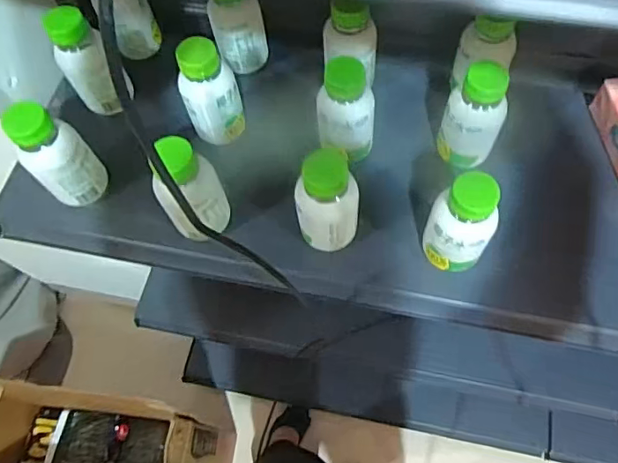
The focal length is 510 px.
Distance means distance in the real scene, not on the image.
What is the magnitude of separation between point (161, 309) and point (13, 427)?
0.405 metres

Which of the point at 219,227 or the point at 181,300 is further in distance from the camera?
the point at 181,300

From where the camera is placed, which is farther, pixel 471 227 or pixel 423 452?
pixel 423 452

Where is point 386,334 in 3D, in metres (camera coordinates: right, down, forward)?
(0.183, 0.240, 1.196)

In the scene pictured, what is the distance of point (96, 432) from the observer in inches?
43.00

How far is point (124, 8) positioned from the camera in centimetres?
58.6

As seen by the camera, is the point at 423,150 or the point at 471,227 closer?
the point at 471,227

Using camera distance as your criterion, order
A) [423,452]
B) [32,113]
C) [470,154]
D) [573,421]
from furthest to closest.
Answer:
[423,452]
[573,421]
[470,154]
[32,113]

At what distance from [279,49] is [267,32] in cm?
2.6

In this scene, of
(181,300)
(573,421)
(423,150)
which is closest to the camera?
(423,150)

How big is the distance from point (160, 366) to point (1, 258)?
559mm

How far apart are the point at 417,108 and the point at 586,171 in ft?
0.673

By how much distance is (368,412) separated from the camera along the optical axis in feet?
4.026

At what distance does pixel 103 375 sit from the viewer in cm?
145.0

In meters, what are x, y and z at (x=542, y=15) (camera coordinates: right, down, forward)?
(0.086, -0.079, 0.182)

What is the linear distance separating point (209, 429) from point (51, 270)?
2.011ft

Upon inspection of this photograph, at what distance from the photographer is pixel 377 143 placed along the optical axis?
0.596m

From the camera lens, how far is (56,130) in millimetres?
500

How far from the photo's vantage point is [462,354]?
1.153 meters

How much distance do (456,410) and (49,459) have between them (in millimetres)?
864

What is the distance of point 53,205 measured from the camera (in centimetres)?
59.9

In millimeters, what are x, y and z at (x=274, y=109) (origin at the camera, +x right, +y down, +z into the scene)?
(-44, -160, 672)

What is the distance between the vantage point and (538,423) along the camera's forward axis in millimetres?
1139
